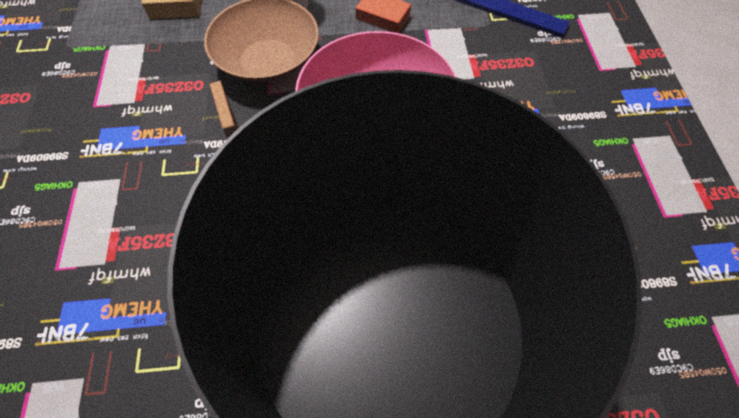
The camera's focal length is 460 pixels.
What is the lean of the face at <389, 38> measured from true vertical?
4°

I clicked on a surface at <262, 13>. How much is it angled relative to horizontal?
51°

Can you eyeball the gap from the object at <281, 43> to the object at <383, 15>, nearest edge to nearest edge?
64 millimetres

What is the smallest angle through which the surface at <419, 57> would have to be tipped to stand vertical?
11°

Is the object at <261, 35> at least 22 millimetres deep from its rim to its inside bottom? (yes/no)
yes

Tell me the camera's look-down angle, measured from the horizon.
62°

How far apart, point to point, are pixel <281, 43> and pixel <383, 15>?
122 millimetres

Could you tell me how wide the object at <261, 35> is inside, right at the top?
115 millimetres

